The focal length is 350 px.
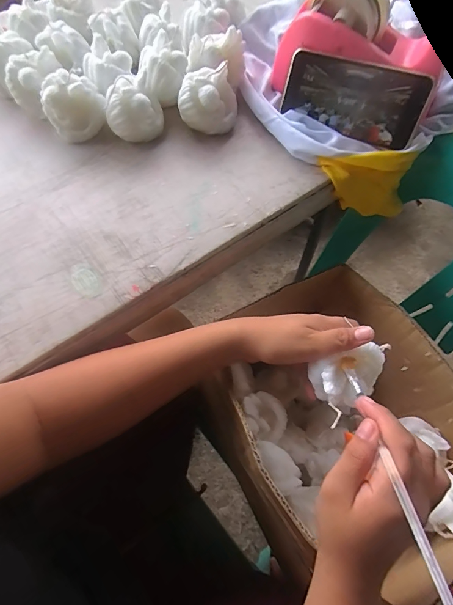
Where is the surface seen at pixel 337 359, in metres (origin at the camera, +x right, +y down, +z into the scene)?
(0.104, 0.053, 0.323)

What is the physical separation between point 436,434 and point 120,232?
416 millimetres

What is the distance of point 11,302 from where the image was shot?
323 mm

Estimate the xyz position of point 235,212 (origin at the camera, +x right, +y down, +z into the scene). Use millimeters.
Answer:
(10, -97, 376)

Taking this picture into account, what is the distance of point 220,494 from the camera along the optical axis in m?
0.888

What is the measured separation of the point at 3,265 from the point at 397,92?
0.449m

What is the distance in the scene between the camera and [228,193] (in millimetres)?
386

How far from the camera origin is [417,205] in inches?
47.91

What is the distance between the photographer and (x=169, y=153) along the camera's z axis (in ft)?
1.342

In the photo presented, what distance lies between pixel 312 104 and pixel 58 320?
37.0 cm

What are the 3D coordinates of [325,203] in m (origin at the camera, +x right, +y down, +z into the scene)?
(0.121, -0.121, 0.426)

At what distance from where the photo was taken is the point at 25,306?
322 mm

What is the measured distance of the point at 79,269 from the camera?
0.340 meters

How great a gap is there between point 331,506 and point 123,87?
0.441 metres

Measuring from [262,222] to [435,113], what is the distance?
0.265 meters

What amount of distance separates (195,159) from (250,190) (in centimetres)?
7.9

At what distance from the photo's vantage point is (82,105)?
1.264 ft

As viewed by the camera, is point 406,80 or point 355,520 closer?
point 355,520

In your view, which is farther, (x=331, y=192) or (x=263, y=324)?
(x=331, y=192)

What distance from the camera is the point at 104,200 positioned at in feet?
1.230

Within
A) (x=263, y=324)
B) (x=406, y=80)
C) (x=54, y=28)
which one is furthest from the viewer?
(x=54, y=28)

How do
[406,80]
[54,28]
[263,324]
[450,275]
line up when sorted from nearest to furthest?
[263,324] < [406,80] < [54,28] < [450,275]

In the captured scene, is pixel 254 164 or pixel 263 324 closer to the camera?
pixel 263 324
